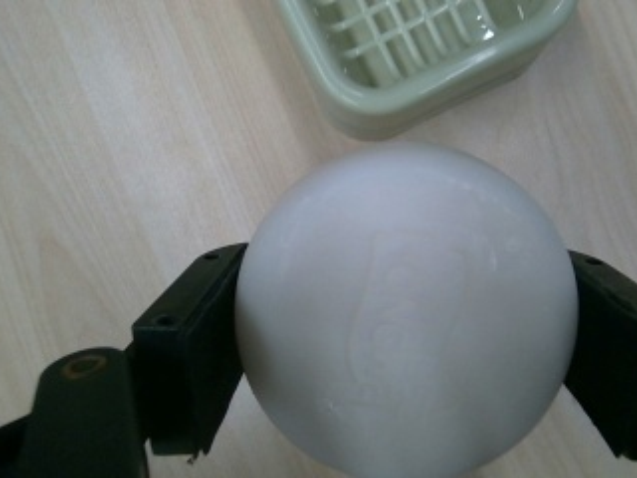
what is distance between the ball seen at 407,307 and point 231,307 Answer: 0.033 metres
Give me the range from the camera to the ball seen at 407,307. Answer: 0.069 metres
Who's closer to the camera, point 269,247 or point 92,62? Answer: point 269,247
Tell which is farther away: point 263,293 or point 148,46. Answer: point 148,46
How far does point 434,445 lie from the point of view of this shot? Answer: 0.071 metres
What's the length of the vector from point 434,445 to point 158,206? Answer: 0.134 metres
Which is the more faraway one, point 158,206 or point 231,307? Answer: point 158,206
